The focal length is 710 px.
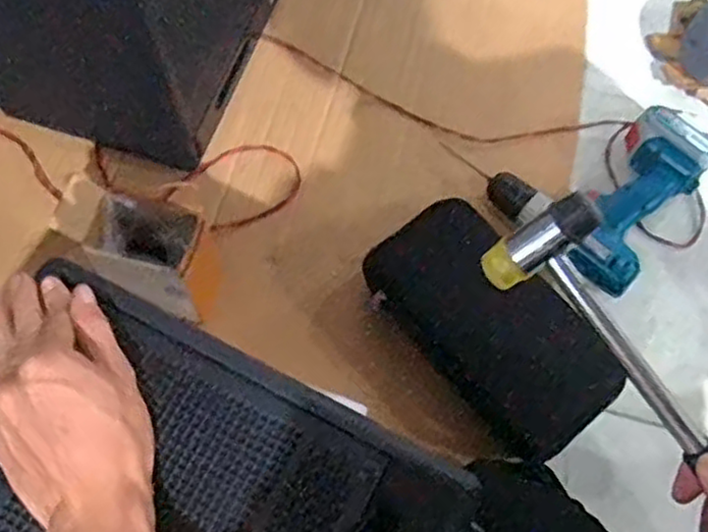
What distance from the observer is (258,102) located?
84.3 cm

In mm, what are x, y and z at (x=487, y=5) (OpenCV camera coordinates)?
(172, -336, 904)

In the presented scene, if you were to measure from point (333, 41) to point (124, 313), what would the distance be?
549mm

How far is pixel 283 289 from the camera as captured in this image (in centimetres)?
76.8

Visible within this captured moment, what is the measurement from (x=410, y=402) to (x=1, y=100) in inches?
21.41

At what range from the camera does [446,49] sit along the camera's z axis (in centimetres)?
88.2

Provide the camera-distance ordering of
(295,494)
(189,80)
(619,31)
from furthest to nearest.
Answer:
1. (619,31)
2. (189,80)
3. (295,494)

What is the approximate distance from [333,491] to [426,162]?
1.604 ft

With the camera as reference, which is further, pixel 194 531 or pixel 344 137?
pixel 344 137

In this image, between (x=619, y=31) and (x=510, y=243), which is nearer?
(x=510, y=243)

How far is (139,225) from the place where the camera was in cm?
67.6

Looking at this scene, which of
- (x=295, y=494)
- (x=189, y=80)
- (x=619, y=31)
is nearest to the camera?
(x=295, y=494)

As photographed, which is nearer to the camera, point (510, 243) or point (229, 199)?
point (510, 243)

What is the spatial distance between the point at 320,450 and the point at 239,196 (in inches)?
17.64

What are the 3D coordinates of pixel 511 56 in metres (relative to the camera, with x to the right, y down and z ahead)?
(0.197, -0.261, 0.876)

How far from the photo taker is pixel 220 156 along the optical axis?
818 millimetres

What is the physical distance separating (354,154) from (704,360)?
1.448ft

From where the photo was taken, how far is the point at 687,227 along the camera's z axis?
32.68 inches

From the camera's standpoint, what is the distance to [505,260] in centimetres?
37.4

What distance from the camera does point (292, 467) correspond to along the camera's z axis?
1.344 ft

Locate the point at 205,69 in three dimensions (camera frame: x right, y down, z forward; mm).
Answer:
(-168, -221, 795)

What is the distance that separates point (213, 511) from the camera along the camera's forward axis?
0.401m

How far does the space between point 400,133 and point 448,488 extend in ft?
1.689
